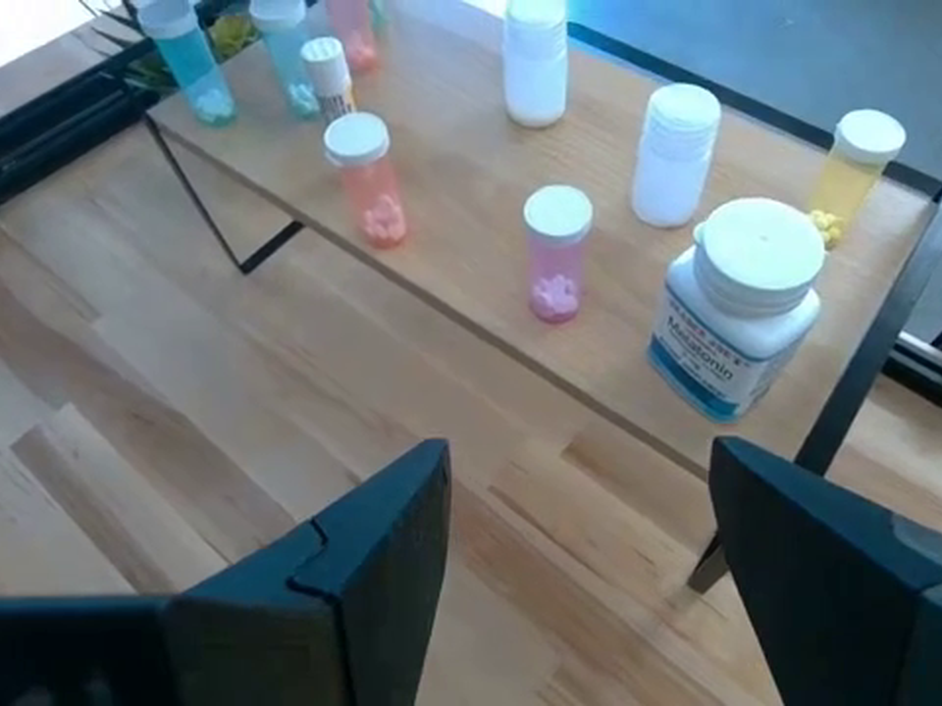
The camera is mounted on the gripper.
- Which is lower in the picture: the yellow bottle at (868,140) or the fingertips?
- the fingertips
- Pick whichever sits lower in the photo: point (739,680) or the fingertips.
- point (739,680)
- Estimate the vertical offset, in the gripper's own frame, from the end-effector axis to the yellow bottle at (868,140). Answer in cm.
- 4.7 cm up
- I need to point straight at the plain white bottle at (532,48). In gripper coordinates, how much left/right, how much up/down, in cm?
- 1.0 cm left; 8.8 cm up
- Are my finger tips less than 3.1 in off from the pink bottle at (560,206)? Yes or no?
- no
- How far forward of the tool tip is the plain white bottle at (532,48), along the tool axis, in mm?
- 253 mm
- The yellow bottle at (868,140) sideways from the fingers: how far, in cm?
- 12.8 cm right
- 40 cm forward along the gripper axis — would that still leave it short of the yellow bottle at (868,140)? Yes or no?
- no
